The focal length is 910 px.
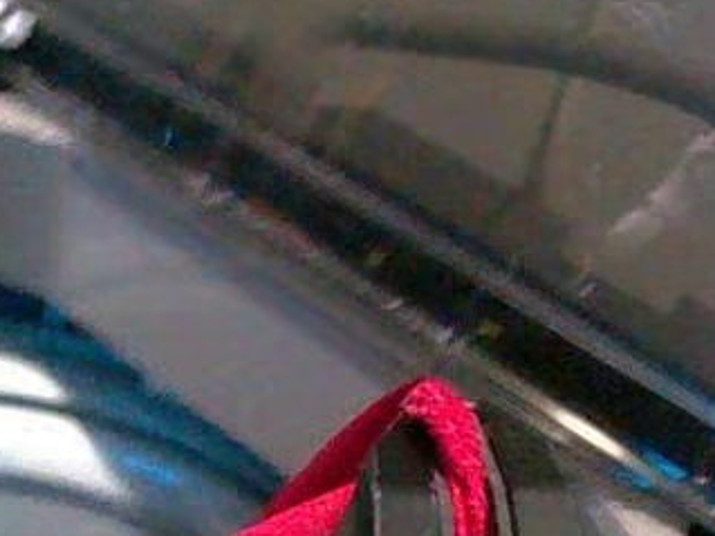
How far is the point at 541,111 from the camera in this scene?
0.282 meters

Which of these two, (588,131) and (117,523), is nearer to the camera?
(588,131)

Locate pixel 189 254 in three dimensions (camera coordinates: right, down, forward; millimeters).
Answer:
(-57, -4, 307)

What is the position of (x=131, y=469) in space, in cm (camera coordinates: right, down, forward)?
(-9.7, 8.7, 38.4)

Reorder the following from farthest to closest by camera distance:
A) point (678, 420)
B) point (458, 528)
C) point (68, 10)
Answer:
point (68, 10), point (678, 420), point (458, 528)

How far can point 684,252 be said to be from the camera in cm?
26.8

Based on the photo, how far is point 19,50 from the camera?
0.331 meters

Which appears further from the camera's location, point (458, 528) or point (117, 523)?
point (117, 523)

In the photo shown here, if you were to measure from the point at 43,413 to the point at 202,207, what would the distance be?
0.441 ft

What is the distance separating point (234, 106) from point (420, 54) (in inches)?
2.75

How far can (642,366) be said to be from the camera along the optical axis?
0.855ft

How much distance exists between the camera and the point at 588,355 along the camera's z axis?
10.29 inches

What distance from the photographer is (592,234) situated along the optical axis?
0.918ft

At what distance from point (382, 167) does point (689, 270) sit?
104mm

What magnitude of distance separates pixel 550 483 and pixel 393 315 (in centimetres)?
19.5

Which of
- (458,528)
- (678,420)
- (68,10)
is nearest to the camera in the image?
(458,528)

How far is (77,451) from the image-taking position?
0.378 meters

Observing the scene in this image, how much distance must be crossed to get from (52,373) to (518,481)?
0.326 m

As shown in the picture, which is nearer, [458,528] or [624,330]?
[458,528]

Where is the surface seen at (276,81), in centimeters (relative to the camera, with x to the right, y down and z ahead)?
(-2.8, -6.5, 31.9)

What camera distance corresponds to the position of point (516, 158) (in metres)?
0.287

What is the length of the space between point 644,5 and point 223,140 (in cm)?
13.9

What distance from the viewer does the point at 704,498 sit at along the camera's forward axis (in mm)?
246
